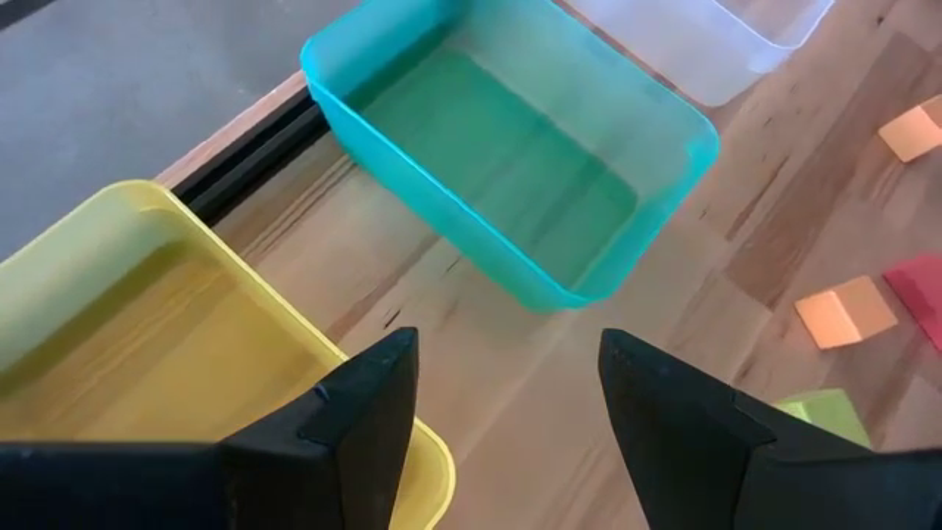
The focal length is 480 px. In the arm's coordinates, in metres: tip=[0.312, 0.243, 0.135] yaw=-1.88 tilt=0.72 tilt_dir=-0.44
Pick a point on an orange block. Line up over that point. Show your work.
Orange block: pixel (845, 314)
Going straight down, the gripper lands at: (463, 407)
Error right in the picture ≈ 0.209 m
Error up in the picture ≈ 0.048 m
Picture right, in the arm's axes = (cos(yaw), sin(yaw)) = (cos(-1.88), sin(-1.88)) = (-0.304, -0.953)
Picture up, in the arm's axes = (-sin(yaw), cos(yaw)) = (0.953, -0.304)
Move = error right × picture right + error up × picture up = 0.209 × (-0.304, -0.953) + 0.048 × (0.953, -0.304) = (-0.018, -0.214) m
New position = tip + move = (0.312, 0.243) + (-0.018, -0.214) = (0.294, 0.029) m
Length of the move = √((-0.018)² + (-0.214)²) = 0.215 m
Lined up before the move (within 0.02 m)? 0.215 ≥ 0.02, so no
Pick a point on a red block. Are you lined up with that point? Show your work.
Red block: pixel (914, 278)
Going straight down, the gripper lands at: (463, 407)
Error right in the picture ≈ 0.280 m
Error up in the picture ≈ 0.076 m
Picture right, in the arm's axes = (cos(yaw), sin(yaw)) = (cos(-1.88), sin(-1.88)) = (-0.304, -0.953)
Picture up, in the arm's axes = (-sin(yaw), cos(yaw)) = (0.953, -0.304)
Move = error right × picture right + error up × picture up = 0.280 × (-0.304, -0.953) + 0.076 × (0.953, -0.304) = (-0.013, -0.290) m
New position = tip + move = (0.312, 0.243) + (-0.013, -0.290) = (0.299, -0.047) m
Length of the move = √((-0.013)² + (-0.290)²) = 0.290 m
Lined up (within 0.02 m)? 0.290 ≥ 0.02, so no
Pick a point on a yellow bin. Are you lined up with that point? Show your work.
Yellow bin: pixel (158, 348)
Going straight down, the gripper lands at: (463, 407)
Error right in the picture ≈ -0.152 m
Error up in the picture ≈ 0.027 m
Picture right, in the arm's axes = (cos(yaw), sin(yaw)) = (cos(-1.88), sin(-1.88)) = (-0.304, -0.953)
Picture up, in the arm's axes = (-sin(yaw), cos(yaw)) = (0.953, -0.304)
Move = error right × picture right + error up × picture up = -0.152 × (-0.304, -0.953) + 0.027 × (0.953, -0.304) = (0.072, 0.137) m
New position = tip + move = (0.312, 0.243) + (0.072, 0.137) = (0.384, 0.380) m
Length of the move = √(0.072² + 0.137²) = 0.155 m
Lined up (within 0.02 m)? 0.155 ≥ 0.02, so no
